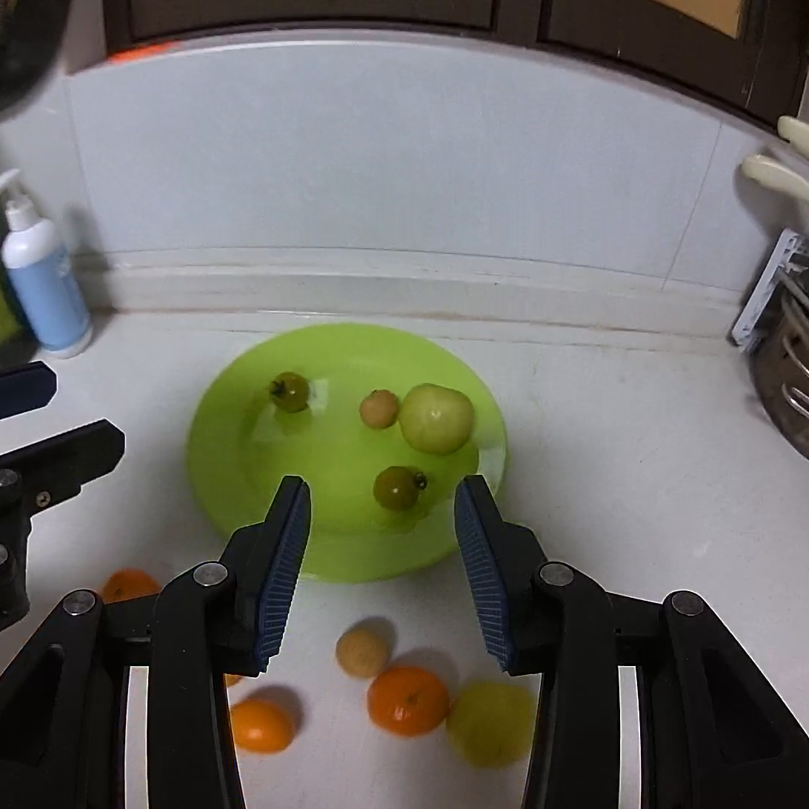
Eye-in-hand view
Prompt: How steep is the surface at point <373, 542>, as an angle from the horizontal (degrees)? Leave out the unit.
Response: 20

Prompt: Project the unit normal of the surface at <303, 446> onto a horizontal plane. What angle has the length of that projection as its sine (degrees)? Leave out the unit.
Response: 1

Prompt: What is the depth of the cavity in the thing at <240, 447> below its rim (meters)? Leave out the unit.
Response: 0.016

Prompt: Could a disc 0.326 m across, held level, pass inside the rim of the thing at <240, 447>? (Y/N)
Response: N

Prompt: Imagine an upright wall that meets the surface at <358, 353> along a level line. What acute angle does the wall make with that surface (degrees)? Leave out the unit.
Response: 68

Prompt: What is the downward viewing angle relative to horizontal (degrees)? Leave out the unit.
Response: 48

